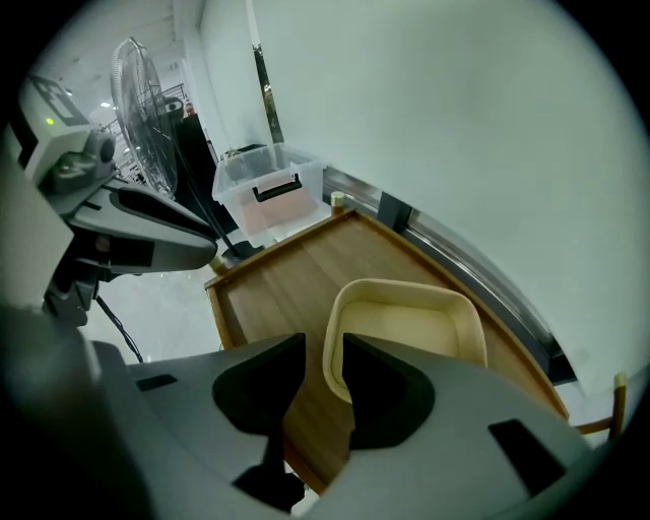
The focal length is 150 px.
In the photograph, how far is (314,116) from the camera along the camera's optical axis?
47.7cm

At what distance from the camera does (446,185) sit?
267mm

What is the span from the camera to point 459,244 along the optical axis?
0.494 meters

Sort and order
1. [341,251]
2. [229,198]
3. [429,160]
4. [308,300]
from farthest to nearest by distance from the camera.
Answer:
[229,198] > [429,160] > [341,251] > [308,300]

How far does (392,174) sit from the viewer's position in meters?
0.372

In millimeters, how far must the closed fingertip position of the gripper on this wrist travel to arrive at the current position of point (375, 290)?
91

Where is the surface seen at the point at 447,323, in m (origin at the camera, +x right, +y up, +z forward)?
(0.158, -0.082, 0.156)

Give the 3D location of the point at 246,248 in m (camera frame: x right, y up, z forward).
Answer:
(-0.598, 0.084, 1.103)

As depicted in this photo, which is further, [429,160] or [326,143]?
[326,143]

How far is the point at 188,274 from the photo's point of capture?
3.537 feet

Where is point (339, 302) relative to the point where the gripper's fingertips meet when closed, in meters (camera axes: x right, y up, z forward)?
(0.022, 0.011, 0.042)

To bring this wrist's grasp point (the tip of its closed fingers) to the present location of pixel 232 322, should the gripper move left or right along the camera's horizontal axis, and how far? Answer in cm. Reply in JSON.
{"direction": "left", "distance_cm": 10.9}

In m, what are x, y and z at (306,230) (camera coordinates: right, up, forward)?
(-0.030, 0.050, 0.255)

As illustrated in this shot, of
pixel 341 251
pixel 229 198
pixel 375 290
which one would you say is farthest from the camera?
pixel 229 198

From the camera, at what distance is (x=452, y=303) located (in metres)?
0.149

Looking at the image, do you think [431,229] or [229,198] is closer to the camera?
[229,198]

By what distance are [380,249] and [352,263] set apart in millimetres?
56

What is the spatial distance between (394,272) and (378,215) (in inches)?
14.89

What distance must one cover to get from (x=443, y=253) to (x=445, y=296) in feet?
1.569

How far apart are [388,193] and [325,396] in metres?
0.487

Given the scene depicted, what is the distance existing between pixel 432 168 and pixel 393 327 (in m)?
0.348

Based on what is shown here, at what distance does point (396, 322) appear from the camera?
0.547ft

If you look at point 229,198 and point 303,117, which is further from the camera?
point 303,117

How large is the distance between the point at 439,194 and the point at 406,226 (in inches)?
12.34

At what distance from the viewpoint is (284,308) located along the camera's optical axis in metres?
0.184

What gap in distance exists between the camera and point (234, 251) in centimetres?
103.0

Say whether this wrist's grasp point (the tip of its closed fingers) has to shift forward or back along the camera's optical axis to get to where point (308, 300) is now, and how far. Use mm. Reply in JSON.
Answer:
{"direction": "forward", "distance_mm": 85}
